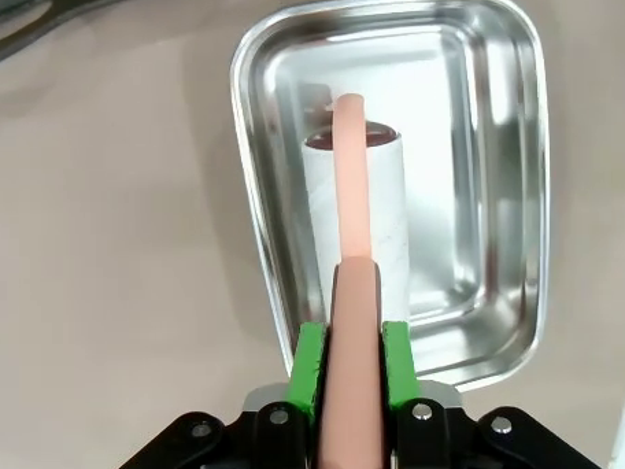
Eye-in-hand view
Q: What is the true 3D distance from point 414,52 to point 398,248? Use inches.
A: 3.9 inches
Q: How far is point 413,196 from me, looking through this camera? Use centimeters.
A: 25.8 centimeters
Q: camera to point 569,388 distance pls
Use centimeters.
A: 31.6 centimeters
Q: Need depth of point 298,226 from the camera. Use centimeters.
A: 25.8 centimeters
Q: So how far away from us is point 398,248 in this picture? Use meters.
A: 0.207 meters
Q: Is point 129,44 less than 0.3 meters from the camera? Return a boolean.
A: true
